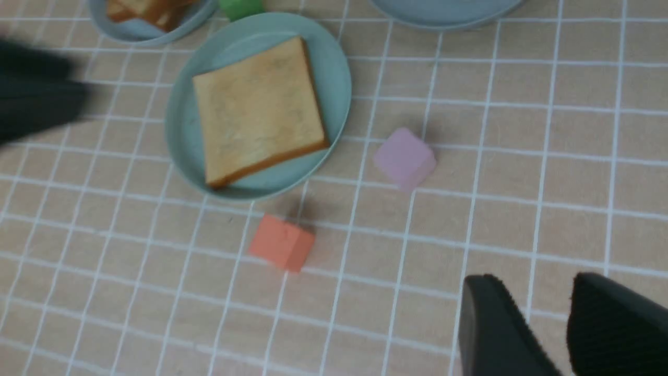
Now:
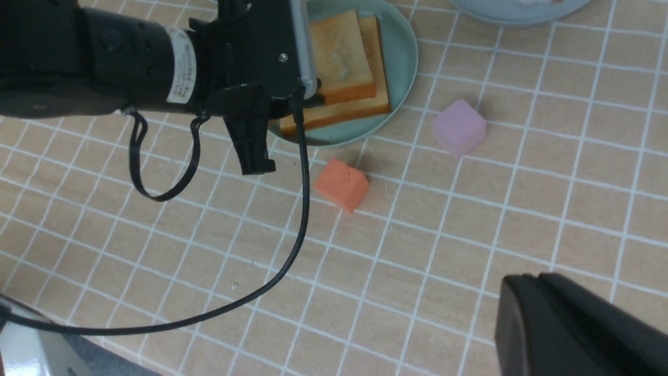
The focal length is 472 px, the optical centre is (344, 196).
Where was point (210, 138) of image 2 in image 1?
[135, 200]
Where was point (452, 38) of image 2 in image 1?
[388, 52]
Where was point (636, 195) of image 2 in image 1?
[614, 215]
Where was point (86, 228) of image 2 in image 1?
[13, 324]
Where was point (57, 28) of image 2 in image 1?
moved
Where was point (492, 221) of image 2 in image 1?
[456, 265]
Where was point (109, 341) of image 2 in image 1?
out of view
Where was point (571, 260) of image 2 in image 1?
[549, 303]
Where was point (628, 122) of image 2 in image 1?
[595, 128]
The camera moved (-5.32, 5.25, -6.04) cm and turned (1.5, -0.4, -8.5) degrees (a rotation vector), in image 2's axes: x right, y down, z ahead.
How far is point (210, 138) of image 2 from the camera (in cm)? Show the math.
Match in image 1: (135, 200)
Lens distortion: small
Without the rotation = (135, 200) rotated by (-1.5, 0.4, 8.5) degrees = (140, 182)
Shift in x = 140 - 210 = -70 px
Pixels from centre = 140 - 344 = -204 px
Depth = (focal length * move right - pixels from centre * move ahead) / shift = (472 * (-5.32) - (-204) * (-6.04)) / (-70) = (-2511.04 - 1232.16) / (-70) = -3743.2 / (-70) = 53.5 cm
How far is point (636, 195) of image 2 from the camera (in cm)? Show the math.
Match in image 1: (614, 215)
Lens distortion: small
Without the rotation = (614, 215) rotated by (-1.5, 0.4, 8.5) degrees = (612, 268)
Shift in y = 268 - 195 = 73 px
Pixels from centre = 268 - 196 = 72 px
Depth = (focal length * move down - pixels from centre * move ahead) / shift = (472 * 5.25 - 72 * (-6.04)) / 73 = (2478 - (-434.88)) / 73 = 2912.88 / 73 = 39.9 cm
